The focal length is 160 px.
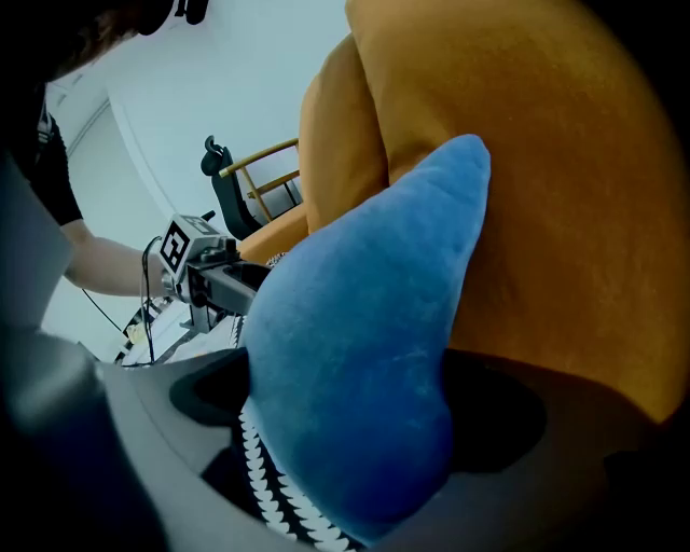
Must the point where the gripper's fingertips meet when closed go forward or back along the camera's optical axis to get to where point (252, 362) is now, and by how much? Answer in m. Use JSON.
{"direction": "back", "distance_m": 0.022}

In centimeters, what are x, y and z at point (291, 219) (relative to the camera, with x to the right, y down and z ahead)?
(-17.5, -18.7, 52.4)

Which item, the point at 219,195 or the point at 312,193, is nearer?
the point at 312,193

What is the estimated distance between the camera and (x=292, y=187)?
1.184 meters

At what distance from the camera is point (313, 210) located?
16.21 inches

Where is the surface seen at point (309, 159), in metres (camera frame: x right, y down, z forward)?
(-0.074, -0.255, 0.314)

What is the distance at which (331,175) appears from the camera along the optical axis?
27.0 centimetres

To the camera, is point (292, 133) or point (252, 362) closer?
point (252, 362)

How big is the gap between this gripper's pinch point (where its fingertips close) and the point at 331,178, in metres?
0.284

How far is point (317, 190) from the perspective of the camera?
33.7 cm

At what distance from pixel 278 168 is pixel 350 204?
1.162 m

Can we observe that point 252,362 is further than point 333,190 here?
No

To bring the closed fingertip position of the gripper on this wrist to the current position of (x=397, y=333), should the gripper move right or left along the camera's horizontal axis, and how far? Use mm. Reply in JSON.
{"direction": "right", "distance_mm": 35}

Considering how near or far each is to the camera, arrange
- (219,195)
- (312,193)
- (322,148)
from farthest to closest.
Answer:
1. (219,195)
2. (312,193)
3. (322,148)

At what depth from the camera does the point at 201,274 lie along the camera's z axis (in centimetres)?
15.4

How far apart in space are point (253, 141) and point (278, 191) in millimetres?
423

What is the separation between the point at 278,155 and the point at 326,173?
3.528 ft

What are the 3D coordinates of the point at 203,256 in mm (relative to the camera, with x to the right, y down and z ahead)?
(-176, -23, 169)

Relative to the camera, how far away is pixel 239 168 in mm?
475

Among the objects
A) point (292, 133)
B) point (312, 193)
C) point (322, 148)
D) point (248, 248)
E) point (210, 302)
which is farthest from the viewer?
point (292, 133)

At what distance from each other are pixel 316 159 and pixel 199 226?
0.248 m

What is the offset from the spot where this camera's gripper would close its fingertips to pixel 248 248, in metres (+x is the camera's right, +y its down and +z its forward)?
(-0.309, -0.140, 0.393)

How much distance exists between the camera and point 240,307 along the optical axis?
0.498 ft

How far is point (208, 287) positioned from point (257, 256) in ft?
1.300

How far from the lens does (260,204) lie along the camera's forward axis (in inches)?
22.94

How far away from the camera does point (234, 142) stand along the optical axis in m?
0.852

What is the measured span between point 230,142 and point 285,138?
1.471 feet
